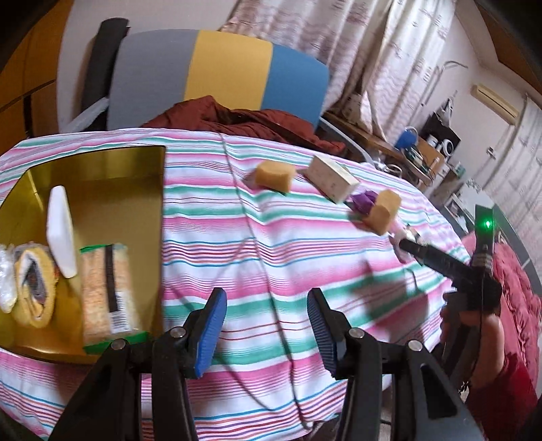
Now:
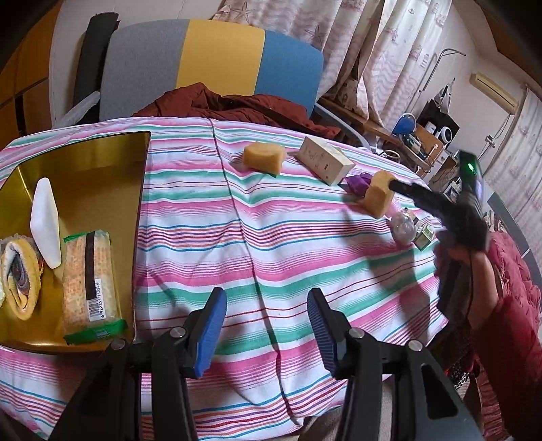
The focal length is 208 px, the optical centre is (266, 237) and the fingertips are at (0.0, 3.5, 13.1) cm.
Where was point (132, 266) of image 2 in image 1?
[160, 283]
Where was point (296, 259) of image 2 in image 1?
[306, 275]
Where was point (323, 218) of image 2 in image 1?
[331, 235]
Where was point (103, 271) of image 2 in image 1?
[124, 285]
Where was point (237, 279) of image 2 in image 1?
[253, 294]
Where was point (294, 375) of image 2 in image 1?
[306, 382]
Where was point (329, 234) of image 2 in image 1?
[336, 252]
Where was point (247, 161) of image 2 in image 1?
[259, 179]
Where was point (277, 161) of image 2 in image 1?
[287, 180]
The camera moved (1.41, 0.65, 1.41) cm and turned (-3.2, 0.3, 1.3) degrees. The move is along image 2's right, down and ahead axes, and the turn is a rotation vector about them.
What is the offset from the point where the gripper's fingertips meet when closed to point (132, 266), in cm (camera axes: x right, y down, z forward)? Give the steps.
Same point in image 1: (160, 283)
Lens distortion: too large to triangulate
Estimated depth ≈ 11.5 cm
Right of the camera ≈ -8.7 cm
Down from the camera ≈ 1.9 cm
Offset = (right, down, depth) − fingertips = (-8.7, 1.9, 11.5) − (0.0, 3.5, 13.1) = (-8.7, -1.6, -1.6) cm
Is that point where the fingertips would close? no
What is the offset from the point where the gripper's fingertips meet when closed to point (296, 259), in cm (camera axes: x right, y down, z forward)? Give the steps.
Same point in image 1: (306, 275)
Lens distortion: small
With the camera's turn undone = (306, 275) rotated by (3.2, -0.3, -1.3) degrees = (305, 262)
Parallax in x = 305 − 296 = 9 px, too small to triangulate
Estimated depth ≈ 22.6 cm
Right of the camera = (x − centre x) × depth / focal length = (296 − 266) × 22.6 / 208 = 3.3 cm
Down from the camera = (y − centre y) × depth / focal length = (259 − 237) × 22.6 / 208 = 2.4 cm
Offset = (right, down, depth) − fingertips = (3.3, 2.4, 22.6) − (0.0, 3.5, 13.1) = (3.3, -1.1, 9.5) cm
Is that point where the fingertips would close? no
